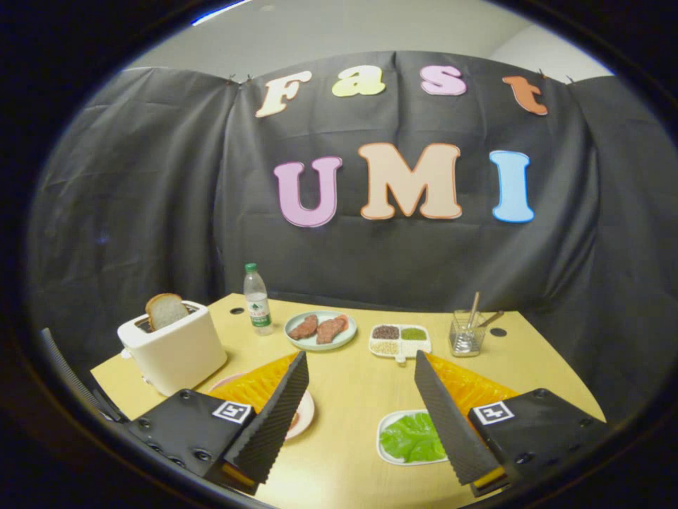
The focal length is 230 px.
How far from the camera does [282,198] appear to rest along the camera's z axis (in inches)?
37.86

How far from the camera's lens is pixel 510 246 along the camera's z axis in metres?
0.679

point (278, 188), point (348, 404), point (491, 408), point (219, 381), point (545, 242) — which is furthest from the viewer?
point (278, 188)

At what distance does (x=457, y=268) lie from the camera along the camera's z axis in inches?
30.50

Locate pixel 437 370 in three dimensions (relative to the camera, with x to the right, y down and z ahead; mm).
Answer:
(52, 73, 103)

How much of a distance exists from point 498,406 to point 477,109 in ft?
3.441

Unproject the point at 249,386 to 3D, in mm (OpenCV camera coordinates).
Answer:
(-48, 74, 92)

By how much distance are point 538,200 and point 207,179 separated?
143.9 cm

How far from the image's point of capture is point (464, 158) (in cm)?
69.3

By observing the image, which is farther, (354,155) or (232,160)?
(232,160)

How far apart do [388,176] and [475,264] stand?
1.621ft

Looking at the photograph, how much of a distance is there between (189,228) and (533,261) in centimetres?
145.3

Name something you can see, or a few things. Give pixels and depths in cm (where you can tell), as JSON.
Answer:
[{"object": "slice", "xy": [165, 310]}, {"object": "table", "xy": [352, 396], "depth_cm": 36.7}, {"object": "plate", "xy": [304, 417], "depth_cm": 29.7}, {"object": "toaster", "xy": [174, 351]}, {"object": "greens", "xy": [412, 437]}]

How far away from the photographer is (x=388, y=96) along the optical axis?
73.0cm

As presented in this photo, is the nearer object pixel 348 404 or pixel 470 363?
pixel 348 404

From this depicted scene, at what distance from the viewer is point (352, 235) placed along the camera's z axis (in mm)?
888

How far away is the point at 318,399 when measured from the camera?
14.30 inches

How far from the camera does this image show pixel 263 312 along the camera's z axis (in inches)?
24.15
